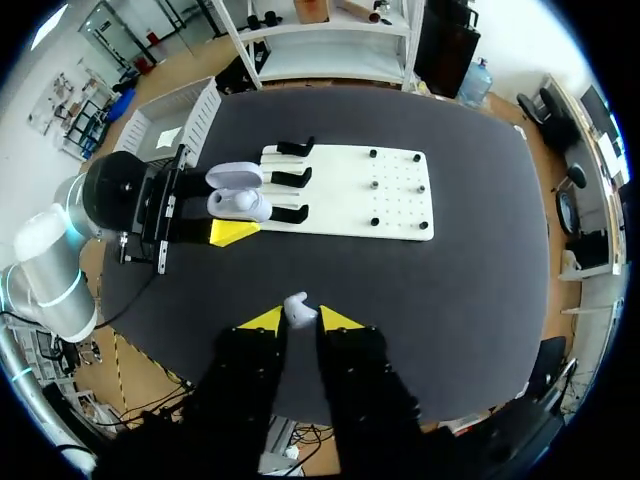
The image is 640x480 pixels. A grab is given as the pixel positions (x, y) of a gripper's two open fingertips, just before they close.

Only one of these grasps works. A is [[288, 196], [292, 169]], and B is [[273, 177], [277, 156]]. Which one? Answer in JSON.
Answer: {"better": "A", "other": "finger_hits_object"}

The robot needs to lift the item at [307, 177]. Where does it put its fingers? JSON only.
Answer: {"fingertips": [[291, 193], [295, 170]]}

